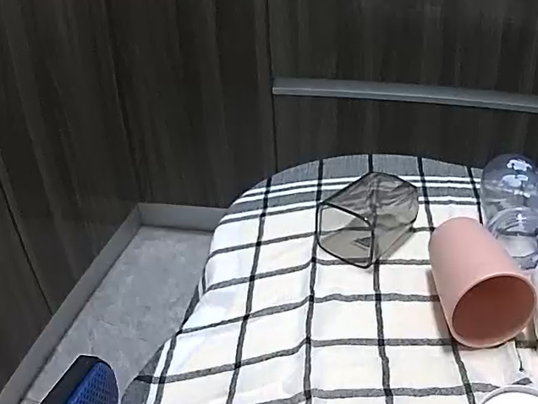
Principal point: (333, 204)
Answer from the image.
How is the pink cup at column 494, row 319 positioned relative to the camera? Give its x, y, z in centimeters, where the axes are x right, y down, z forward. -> (13.4, 8.7, 41.4)
